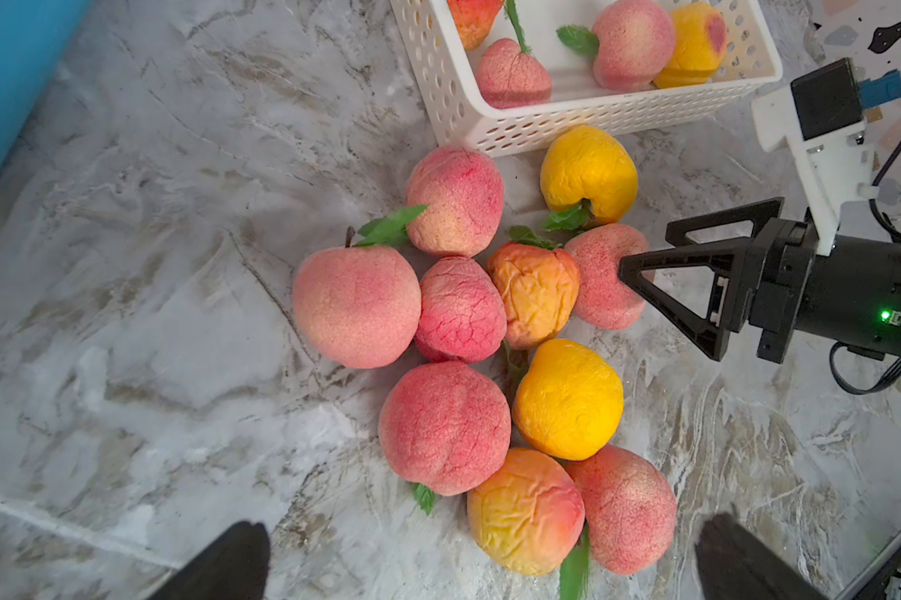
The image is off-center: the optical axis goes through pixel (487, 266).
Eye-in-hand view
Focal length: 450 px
Give the vector from the gripper fingertips to the speckled pink peach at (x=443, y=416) in cm, in the camera frame with x right, y down, z forward.

(-2.1, 1.3, 14.0)

